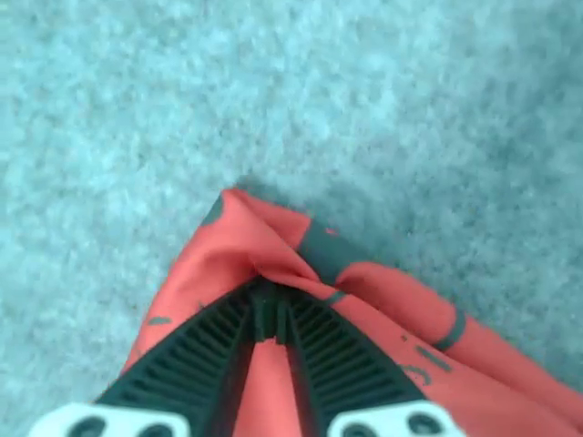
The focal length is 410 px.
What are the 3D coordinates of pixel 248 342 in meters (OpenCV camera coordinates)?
(-0.014, 0.035, 0.115)

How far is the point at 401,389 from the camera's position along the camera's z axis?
8.7cm

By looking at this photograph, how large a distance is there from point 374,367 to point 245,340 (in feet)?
0.122

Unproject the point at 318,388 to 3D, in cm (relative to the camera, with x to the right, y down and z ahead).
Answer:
(0.4, 3.6, 8.9)

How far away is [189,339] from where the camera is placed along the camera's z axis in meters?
0.098

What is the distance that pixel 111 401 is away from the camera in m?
0.080

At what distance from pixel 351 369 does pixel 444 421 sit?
23 mm

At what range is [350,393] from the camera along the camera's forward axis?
0.087 m

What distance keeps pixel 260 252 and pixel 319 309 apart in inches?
1.16

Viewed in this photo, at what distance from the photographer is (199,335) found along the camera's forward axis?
0.329ft

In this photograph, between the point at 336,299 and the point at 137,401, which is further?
the point at 336,299

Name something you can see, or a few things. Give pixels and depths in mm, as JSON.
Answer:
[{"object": "red shirt", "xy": [383, 301], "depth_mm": 147}]

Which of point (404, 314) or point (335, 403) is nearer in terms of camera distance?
point (335, 403)

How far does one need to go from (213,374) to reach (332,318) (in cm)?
3.6

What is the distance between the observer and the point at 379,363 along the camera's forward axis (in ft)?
0.309

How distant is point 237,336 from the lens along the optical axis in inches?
4.11

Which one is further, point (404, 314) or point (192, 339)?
point (404, 314)

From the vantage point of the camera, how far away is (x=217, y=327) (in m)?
0.108
